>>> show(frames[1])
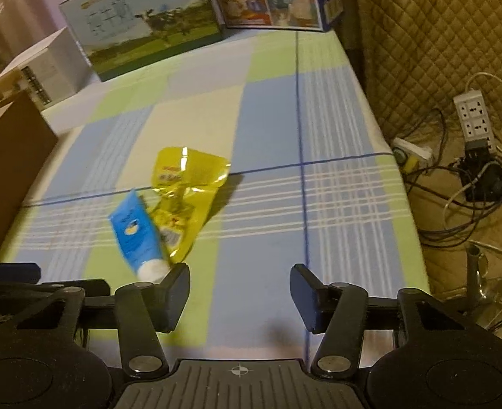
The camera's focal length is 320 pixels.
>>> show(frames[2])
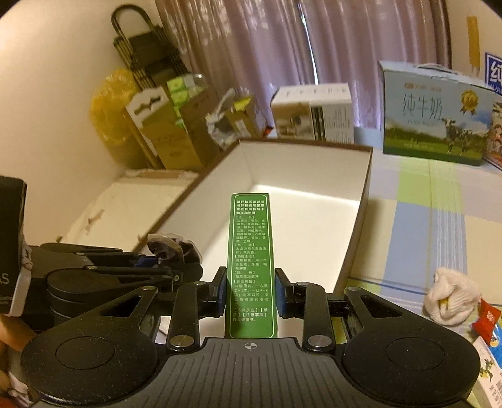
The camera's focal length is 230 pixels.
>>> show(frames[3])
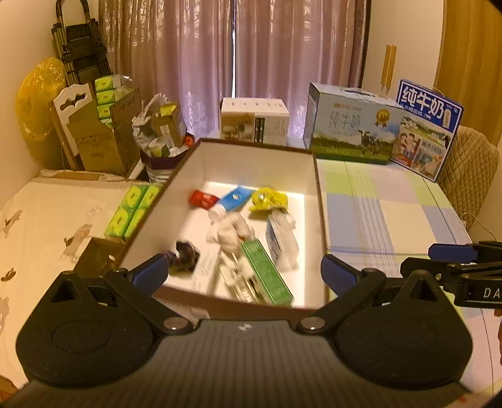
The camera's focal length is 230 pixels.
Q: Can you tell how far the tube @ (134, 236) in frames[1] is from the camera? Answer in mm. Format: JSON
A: {"result_mm": 295}
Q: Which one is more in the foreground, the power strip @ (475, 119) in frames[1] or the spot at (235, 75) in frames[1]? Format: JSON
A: {"result": "spot at (235, 75) in frames[1]"}
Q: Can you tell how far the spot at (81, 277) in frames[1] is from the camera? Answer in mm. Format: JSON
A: {"result_mm": 295}
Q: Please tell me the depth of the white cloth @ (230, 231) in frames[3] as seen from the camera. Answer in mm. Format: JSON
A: {"result_mm": 374}
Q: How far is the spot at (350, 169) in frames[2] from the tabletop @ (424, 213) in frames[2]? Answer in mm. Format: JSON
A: {"result_mm": 162}
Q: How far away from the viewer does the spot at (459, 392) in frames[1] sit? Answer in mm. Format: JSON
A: {"result_mm": 43}
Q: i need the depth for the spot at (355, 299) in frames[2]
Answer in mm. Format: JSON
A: {"result_mm": 77}
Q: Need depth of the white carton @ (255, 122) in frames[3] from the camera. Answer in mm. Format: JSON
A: {"result_mm": 587}
